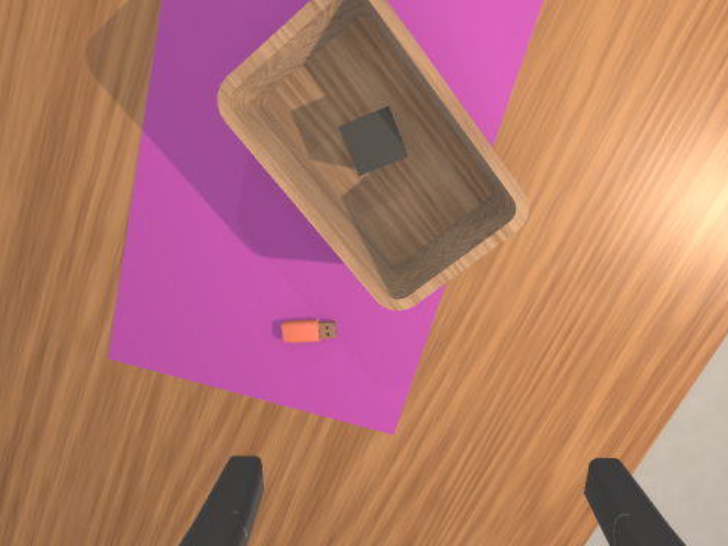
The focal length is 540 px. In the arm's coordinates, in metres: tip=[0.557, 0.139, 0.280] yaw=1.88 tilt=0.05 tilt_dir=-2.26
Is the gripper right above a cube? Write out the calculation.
Cube: at (373, 141)
Going straight down, the gripper lands at: (410, 230)
Gap right in the image ≈ -0.024 m
Gap up in the image ≈ 0.061 m
Image right, in the arm's axes = (cos(yaw), sin(yaw)) = (cos(1.88), sin(1.88)) = (-0.304, 0.953)
Image up, in the arm's axes = (-sin(yaw), cos(yaw)) = (-0.953, -0.304)
Move = gap right · image right + gap up · image up = -0.024 · (-0.304, 0.953) + 0.061 · (-0.953, -0.304) = (-0.051, -0.041) m
New position = tip + move = (0.557, 0.139) + (-0.051, -0.041) = (0.506, 0.098) m
Length of the move = √((-0.051)² + (-0.041)²) = 0.065 m
Lined up (within 0.02 m)? 0.065 ≥ 0.02, so no
